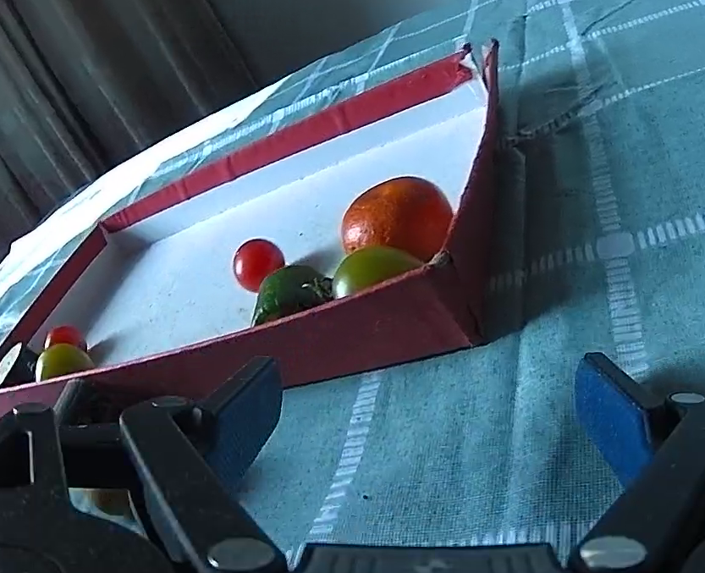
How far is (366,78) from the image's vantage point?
1.628 ft

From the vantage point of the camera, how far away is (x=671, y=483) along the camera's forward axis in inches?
2.67

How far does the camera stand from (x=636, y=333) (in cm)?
16.4

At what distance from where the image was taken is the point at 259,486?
204 millimetres

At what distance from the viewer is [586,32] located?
13.84 inches

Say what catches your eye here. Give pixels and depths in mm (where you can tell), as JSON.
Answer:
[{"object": "small red tomato", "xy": [257, 262]}, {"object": "tray", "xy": [350, 338], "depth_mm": 206}]

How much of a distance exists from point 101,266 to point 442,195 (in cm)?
31.0

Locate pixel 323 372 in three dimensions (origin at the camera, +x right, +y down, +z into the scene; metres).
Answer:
(-0.010, 0.030, 0.221)

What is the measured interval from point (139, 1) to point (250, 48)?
288 mm

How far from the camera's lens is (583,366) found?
5.18 inches

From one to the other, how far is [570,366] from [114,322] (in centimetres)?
29.4

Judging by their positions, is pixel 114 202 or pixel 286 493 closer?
pixel 286 493

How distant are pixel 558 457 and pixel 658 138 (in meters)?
0.145

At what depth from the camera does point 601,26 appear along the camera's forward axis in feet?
1.132

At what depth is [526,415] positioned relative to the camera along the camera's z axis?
16.5 centimetres

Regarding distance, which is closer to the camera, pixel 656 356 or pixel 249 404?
pixel 249 404

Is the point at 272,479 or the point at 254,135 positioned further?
the point at 254,135

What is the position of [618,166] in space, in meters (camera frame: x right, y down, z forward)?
(0.103, -0.046, 0.228)
